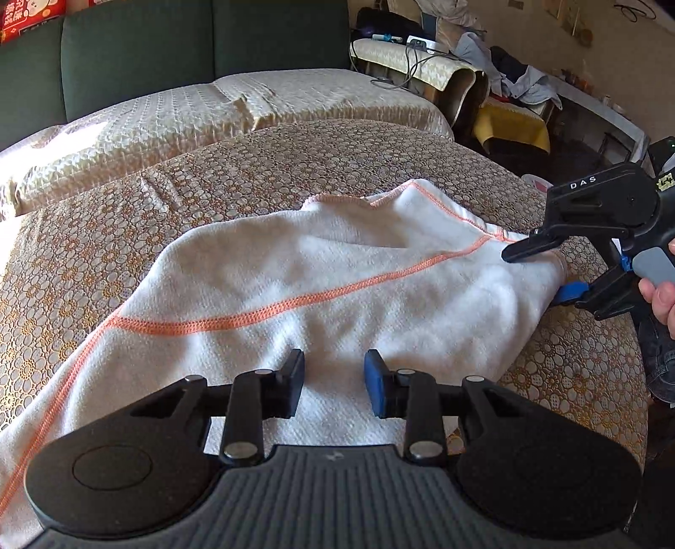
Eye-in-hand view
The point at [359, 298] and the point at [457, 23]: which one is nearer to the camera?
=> the point at [359, 298]
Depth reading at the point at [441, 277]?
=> about 21.6 cm
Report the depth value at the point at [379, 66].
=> about 110.4 cm
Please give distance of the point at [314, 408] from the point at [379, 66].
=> about 138.3 cm
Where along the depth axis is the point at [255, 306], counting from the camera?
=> about 17.5 cm
